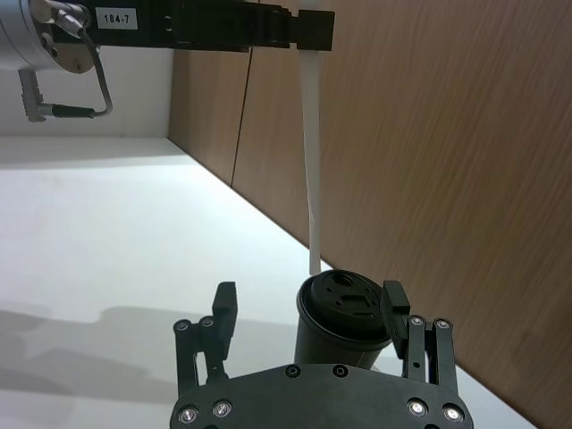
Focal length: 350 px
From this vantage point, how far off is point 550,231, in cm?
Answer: 32.2 centimetres
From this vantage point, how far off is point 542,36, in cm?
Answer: 30.9 centimetres
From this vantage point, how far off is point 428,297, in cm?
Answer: 42.7 centimetres
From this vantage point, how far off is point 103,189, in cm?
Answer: 63.2 centimetres
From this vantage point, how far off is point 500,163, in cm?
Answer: 34.7 centimetres
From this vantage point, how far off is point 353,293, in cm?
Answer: 30.7 centimetres
